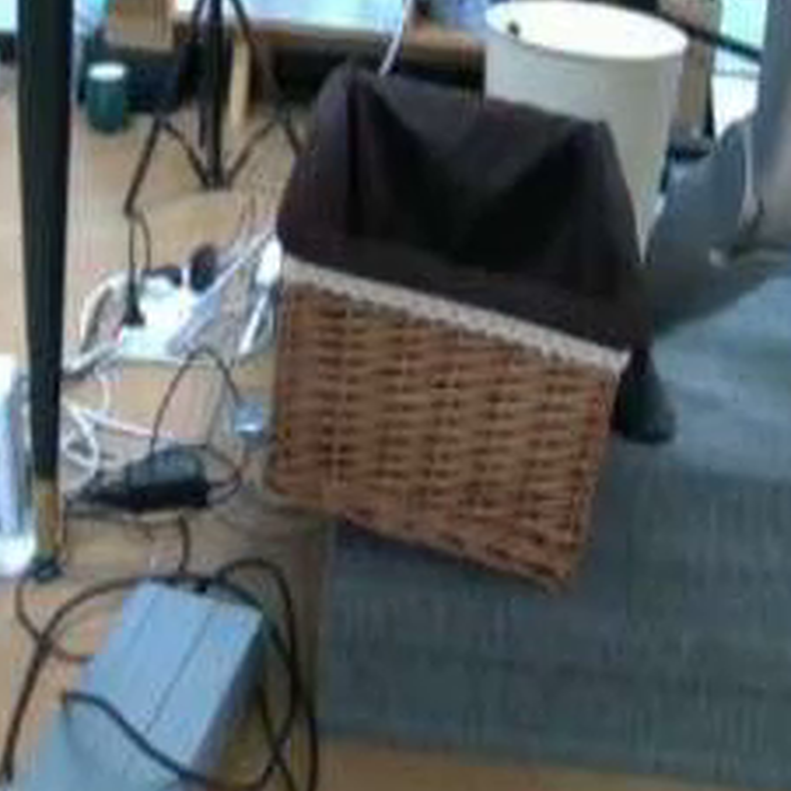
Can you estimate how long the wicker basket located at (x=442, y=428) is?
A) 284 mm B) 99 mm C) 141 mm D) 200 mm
A)
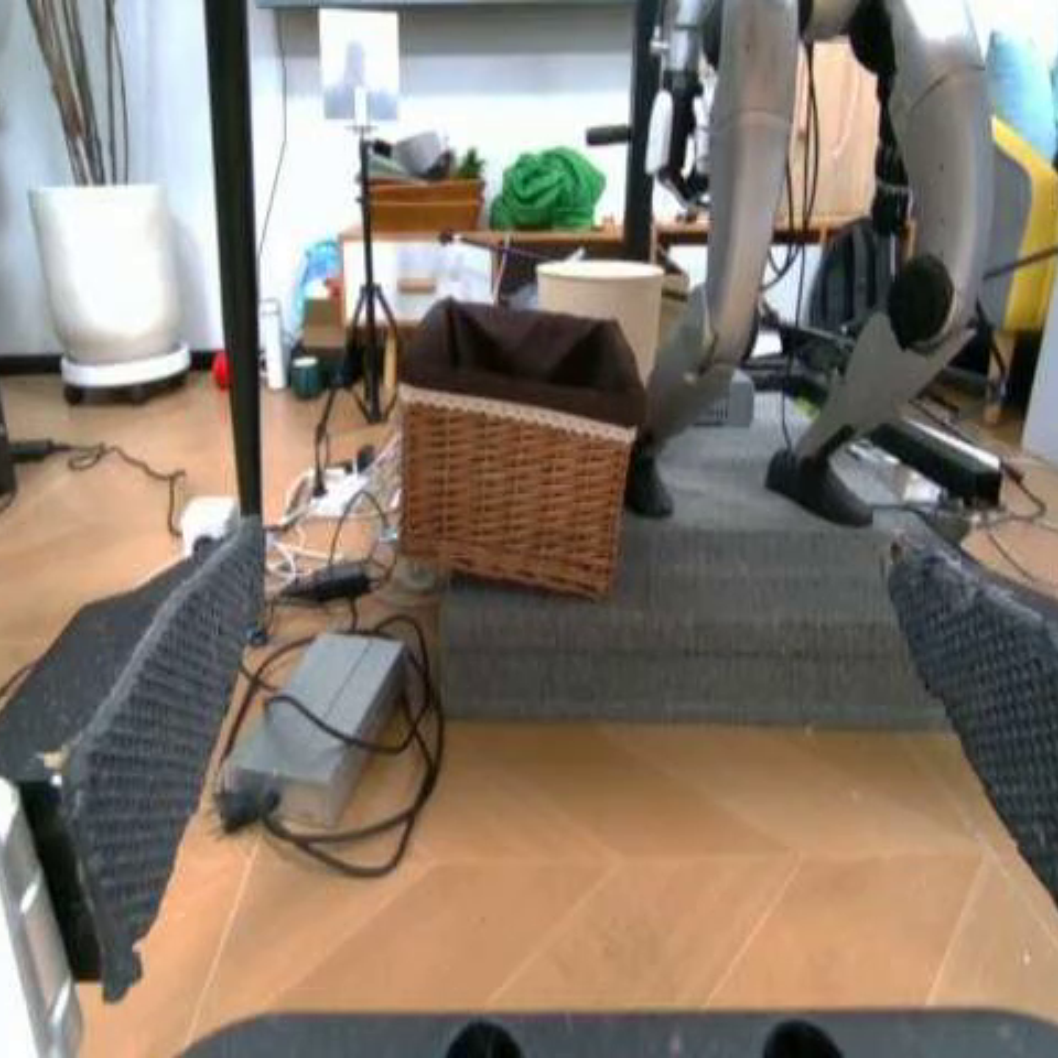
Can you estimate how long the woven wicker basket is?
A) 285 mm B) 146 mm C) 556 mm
A)
